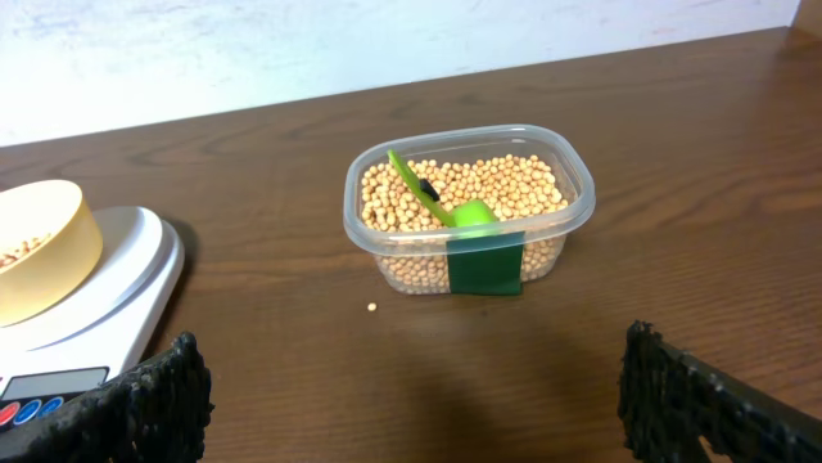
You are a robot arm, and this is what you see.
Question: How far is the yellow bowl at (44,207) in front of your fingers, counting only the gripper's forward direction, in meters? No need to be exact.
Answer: Something like 0.23 m.

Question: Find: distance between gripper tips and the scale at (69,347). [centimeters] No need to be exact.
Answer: Around 29 cm to the scale at (69,347).

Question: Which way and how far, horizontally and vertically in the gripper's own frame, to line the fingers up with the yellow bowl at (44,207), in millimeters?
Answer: It's 286 mm to the left and 48 mm down in the gripper's frame.

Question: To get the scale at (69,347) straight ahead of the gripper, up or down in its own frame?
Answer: To aim directly at the scale at (69,347), the end effector must shift, in its own frame, down.

